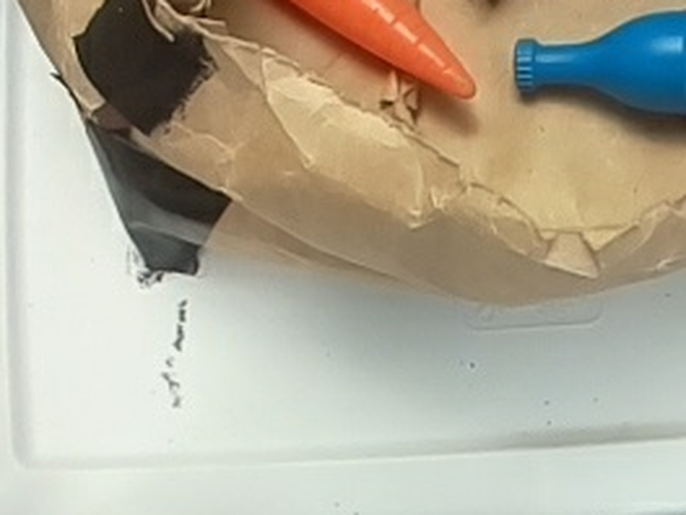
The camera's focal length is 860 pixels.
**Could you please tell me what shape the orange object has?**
It is a long cone that tapers to a narrow, rounded tip.

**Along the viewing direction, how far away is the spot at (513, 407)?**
28.0 cm

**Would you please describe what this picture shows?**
An orange carrot-shaped object and a blue bottle-shaped object lie in a crumpled brown paper container patched with black tape, which rests on a white surface.

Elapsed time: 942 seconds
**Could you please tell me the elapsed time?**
The elapsed time is 942 seconds.

